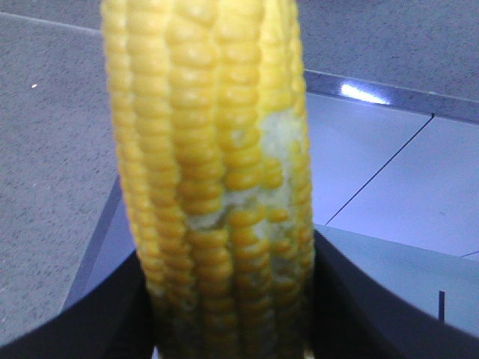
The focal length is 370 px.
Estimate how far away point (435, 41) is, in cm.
51.3
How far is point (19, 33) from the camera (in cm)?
51.0
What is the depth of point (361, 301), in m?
0.075
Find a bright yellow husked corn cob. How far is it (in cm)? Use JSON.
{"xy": [206, 81], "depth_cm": 7.2}
